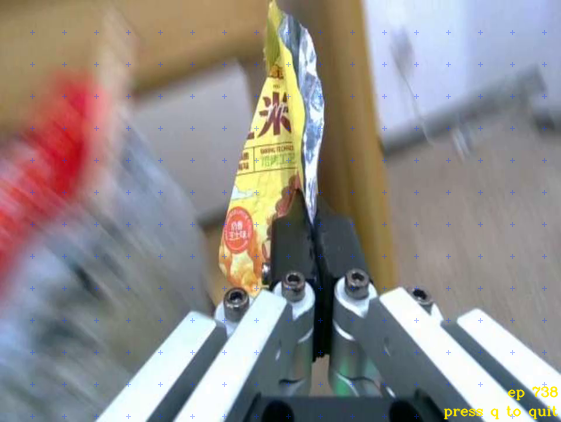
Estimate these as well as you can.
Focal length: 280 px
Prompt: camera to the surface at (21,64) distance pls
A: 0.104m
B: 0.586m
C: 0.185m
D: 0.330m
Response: D: 0.330m

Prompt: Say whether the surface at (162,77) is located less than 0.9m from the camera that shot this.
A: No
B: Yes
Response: B: Yes

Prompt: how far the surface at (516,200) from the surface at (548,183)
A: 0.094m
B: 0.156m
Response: A: 0.094m

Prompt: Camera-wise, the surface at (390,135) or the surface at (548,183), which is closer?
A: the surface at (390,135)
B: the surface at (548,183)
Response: B: the surface at (548,183)

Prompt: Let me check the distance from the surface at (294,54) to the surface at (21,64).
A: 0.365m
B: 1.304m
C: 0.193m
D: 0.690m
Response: A: 0.365m

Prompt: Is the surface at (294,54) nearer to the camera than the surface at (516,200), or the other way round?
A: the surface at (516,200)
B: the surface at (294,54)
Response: B: the surface at (294,54)

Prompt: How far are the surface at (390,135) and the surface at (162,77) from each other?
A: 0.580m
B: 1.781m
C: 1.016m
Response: C: 1.016m

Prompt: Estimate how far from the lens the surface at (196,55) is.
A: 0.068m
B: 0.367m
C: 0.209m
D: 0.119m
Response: B: 0.367m

